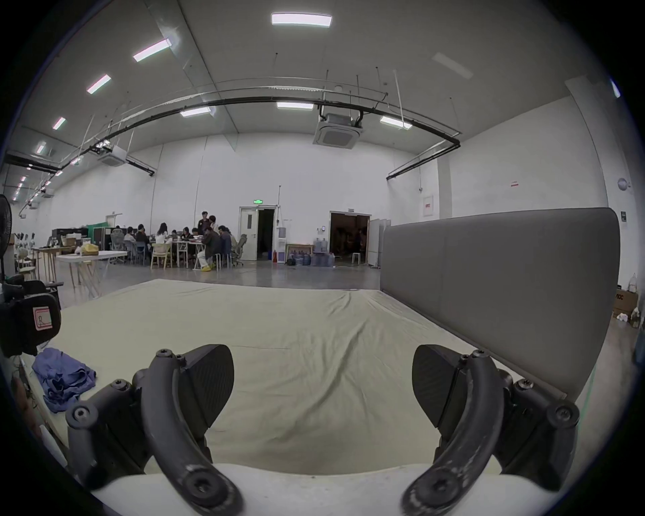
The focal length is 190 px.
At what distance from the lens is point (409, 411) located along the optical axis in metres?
0.319

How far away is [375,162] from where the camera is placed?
24.191 ft

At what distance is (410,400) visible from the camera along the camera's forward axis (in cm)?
35.5

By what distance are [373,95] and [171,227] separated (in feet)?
28.718

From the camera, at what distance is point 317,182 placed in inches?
280.19

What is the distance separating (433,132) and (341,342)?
16.886 ft

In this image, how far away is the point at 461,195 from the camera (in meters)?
6.065

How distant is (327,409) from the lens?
0.346m

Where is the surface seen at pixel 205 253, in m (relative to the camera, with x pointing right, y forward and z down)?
(-3.007, 4.336, -0.130)

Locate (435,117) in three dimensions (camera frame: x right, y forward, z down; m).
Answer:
(3.764, 4.460, -4.662)

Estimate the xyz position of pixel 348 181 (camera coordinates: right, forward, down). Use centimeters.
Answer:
(104.1, 730.0, -308.8)

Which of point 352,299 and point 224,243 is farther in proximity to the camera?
point 224,243

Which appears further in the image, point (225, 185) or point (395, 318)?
point (225, 185)

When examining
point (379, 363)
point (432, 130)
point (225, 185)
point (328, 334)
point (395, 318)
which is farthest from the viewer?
point (225, 185)

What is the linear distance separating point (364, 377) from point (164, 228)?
243.71 inches

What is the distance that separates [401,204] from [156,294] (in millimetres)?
8614

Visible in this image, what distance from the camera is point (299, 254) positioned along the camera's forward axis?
673.3 centimetres

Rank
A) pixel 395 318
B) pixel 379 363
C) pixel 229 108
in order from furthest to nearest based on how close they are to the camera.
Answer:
1. pixel 229 108
2. pixel 395 318
3. pixel 379 363

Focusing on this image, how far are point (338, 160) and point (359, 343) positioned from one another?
7.801 m

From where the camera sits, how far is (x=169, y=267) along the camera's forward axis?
433.8cm

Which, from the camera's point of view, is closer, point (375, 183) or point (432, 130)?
point (432, 130)

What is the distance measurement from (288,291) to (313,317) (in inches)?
20.51

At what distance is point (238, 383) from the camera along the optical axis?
1.305 ft
